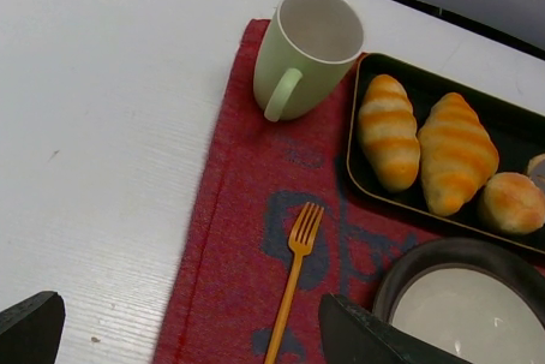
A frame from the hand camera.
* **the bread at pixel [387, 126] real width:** 54 mm
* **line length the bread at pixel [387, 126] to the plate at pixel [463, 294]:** 174 mm
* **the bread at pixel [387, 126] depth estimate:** 448 mm
